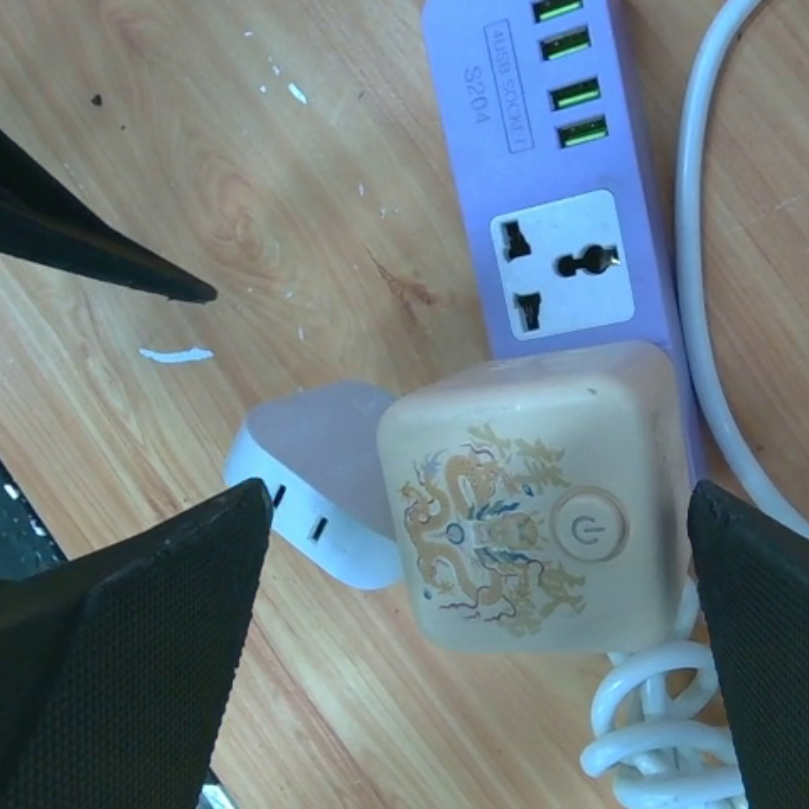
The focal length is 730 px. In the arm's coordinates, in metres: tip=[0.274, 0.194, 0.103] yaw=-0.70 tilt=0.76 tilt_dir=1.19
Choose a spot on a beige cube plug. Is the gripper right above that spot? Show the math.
Beige cube plug: pixel (530, 447)
Spot straight below the gripper: (477, 495)
Offset right in the picture ≈ 0.013 m
Offset up in the picture ≈ 0.012 m
Picture right, in the arm's axes = (cos(yaw), sin(yaw)) = (cos(-0.70), sin(-0.70)) = (0.765, -0.644)
Picture up, in the arm's axes = (-sin(yaw), cos(yaw)) = (0.644, 0.765)
Move = offset right × picture right + offset up × picture up = 0.013 × (0.765, -0.644) + 0.012 × (0.644, 0.765) = (0.018, 0.001) m
New position = tip + move = (0.274, 0.194) + (0.018, 0.001) = (0.292, 0.195) m
Distance to move = √(0.018² + 0.001²) = 0.018 m
Lined up (within 0.02 m)? 0.018 < 0.02, so yes
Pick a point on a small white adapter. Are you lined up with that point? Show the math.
Small white adapter: pixel (305, 442)
Spot straight below the gripper: (477, 495)
Offset right in the picture ≈ -0.049 m
Offset up in the picture ≈ 0.005 m
Picture right, in the arm's axes = (cos(yaw), sin(yaw)) = (cos(-0.70), sin(-0.70)) = (0.765, -0.644)
Picture up, in the arm's axes = (-sin(yaw), cos(yaw)) = (0.644, 0.765)
Move = offset right × picture right + offset up × picture up = -0.049 × (0.765, -0.644) + 0.005 × (0.644, 0.765) = (-0.034, 0.035) m
New position = tip + move = (0.274, 0.194) + (-0.034, 0.035) = (0.240, 0.229) m
Distance to move = √((-0.034)² + 0.035²) = 0.049 m
Lined up (within 0.02 m)? 0.049 ≥ 0.02, so no
